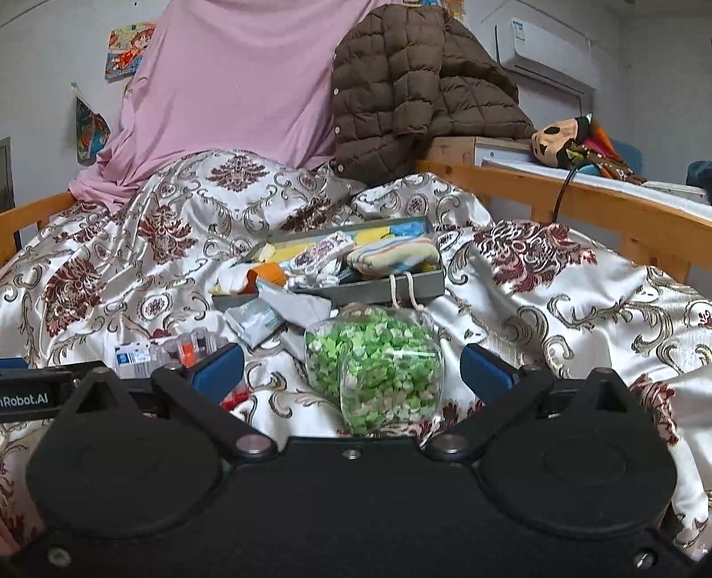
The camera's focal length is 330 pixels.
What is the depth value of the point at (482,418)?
6.5 cm
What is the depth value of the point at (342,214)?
92.4 cm
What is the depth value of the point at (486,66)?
85.8 cm
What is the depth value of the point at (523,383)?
8.0 cm
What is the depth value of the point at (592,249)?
33.6 cm
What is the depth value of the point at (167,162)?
90.5 cm
